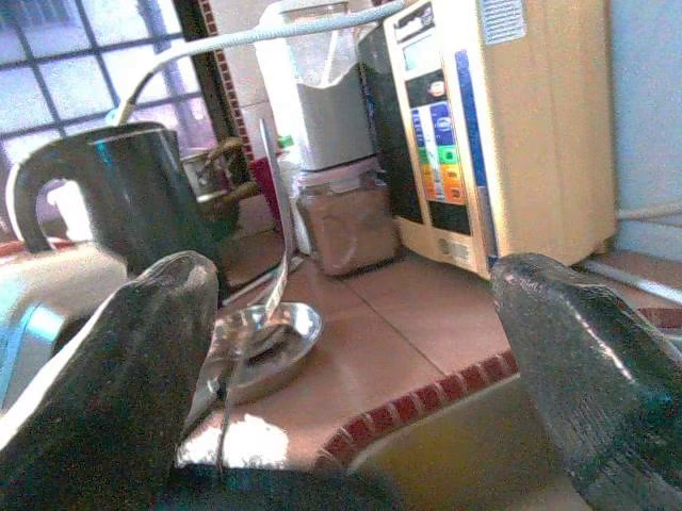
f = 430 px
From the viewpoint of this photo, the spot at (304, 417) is three hundred thirty-one millimetres away.
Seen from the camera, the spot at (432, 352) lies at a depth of three hundred sixty-eight millimetres.
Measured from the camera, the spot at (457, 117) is three hundred eighty-five millimetres away.
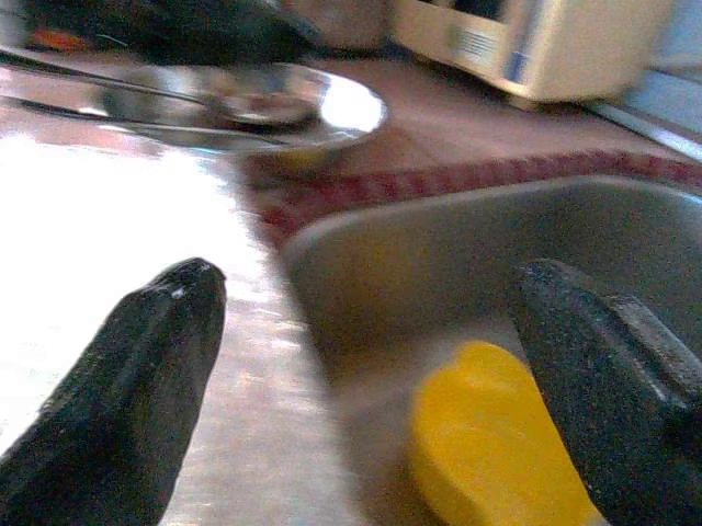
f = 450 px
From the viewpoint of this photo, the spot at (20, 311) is one hundred twenty-seven millimetres away.
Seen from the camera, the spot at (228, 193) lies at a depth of one hundred eighty-one millimetres.
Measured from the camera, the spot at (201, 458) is ninety-eight millimetres away.
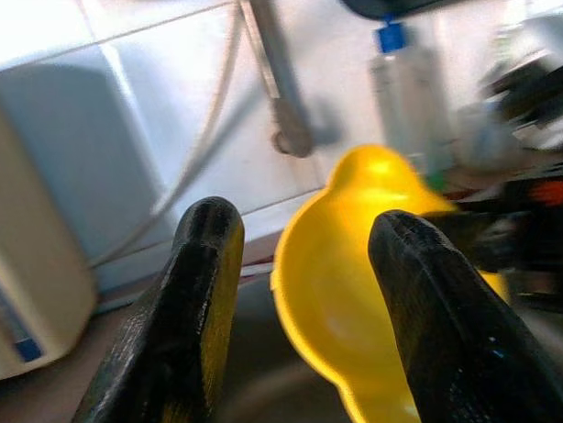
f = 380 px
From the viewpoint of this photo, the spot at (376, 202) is two hundred twenty-three millimetres away.
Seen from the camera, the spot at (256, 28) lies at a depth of four hundred eleven millimetres.
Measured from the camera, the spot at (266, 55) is four hundred fourteen millimetres away.
